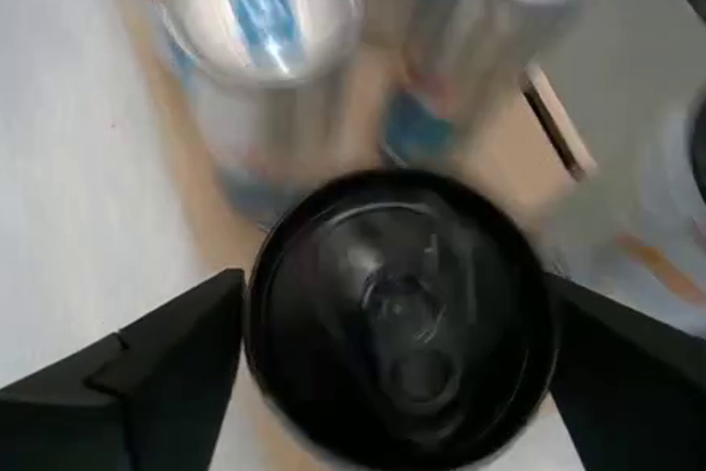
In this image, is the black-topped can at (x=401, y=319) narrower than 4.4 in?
yes
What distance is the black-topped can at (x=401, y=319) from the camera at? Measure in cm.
I'd estimate 9.1 cm.
